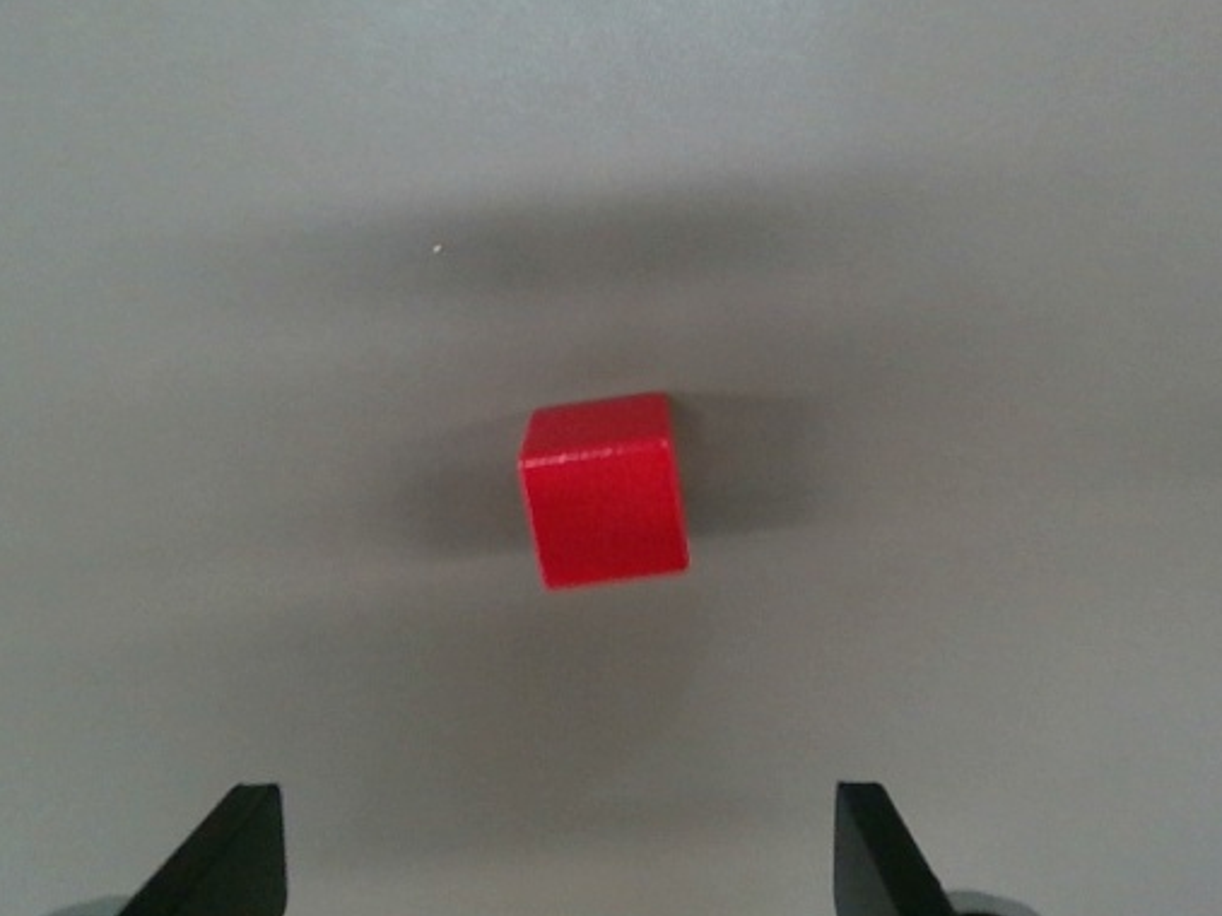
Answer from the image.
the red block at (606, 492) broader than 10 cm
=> no
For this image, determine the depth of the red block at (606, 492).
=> 29.8 cm.
